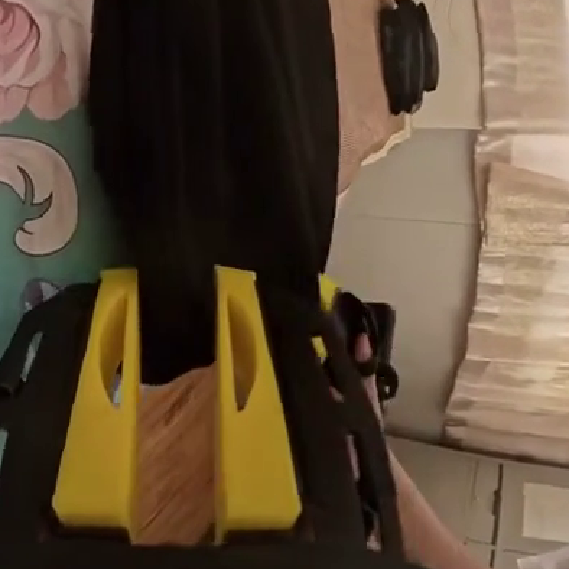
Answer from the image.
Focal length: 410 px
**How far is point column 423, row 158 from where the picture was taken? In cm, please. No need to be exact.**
174 cm

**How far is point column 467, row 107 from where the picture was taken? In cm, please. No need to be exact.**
157 cm

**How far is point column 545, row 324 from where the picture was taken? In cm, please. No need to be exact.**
179 cm

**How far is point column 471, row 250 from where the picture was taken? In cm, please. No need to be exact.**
183 cm

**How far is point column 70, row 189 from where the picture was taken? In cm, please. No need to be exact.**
17 cm

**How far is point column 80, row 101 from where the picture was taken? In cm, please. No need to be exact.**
17 cm

